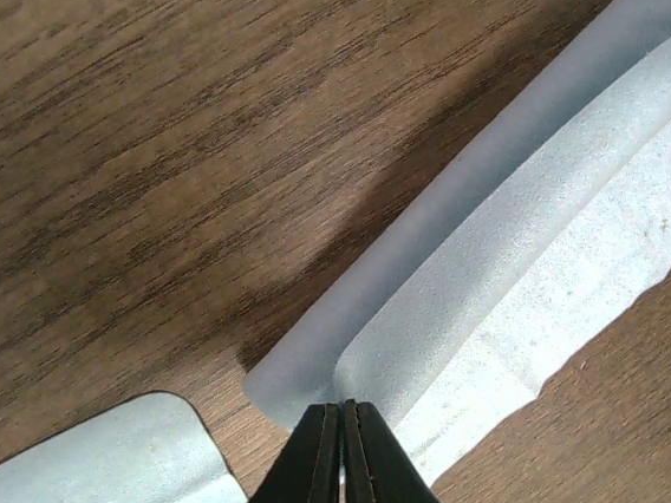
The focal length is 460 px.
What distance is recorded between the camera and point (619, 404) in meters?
0.152

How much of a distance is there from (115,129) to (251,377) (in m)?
0.065

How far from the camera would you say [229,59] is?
0.336 feet

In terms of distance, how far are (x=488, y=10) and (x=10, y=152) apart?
0.114 metres

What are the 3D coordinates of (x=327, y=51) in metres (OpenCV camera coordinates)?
(-0.002, -0.046, 0.107)

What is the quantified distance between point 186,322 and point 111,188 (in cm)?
3.5

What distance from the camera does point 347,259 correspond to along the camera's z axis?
119 millimetres

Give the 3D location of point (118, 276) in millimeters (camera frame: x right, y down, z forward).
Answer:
(-50, 6, 107)

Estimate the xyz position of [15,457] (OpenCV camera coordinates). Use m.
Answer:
(-0.076, 0.049, 0.109)

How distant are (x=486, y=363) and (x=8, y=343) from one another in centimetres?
12.3

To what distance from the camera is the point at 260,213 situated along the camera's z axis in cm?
11.1

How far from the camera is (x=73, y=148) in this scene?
0.099m

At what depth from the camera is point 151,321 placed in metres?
0.110

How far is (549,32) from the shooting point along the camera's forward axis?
11.8 cm

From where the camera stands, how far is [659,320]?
0.148 m

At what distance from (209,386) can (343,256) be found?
0.156 feet

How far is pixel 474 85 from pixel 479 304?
0.055m

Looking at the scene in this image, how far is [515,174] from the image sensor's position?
4.04 inches
